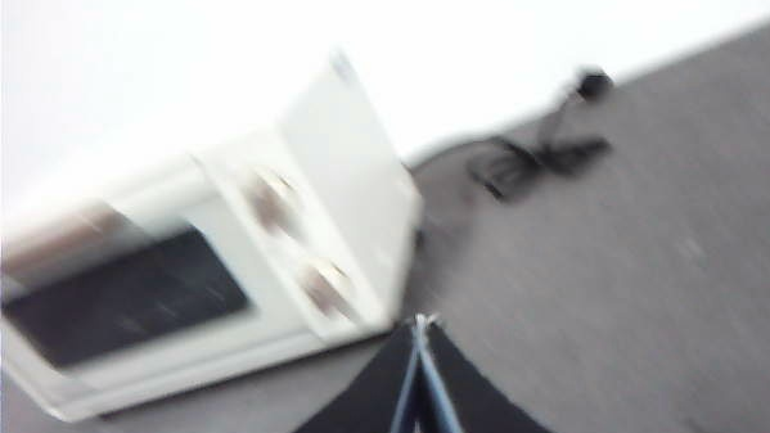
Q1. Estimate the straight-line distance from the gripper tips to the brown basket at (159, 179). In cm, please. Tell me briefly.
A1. I don't see the brown basket anywhere in the frame.

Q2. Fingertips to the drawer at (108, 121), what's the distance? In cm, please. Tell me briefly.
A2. I can't see the drawer here.

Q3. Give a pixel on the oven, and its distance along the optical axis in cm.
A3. (220, 279), 43.9 centimeters

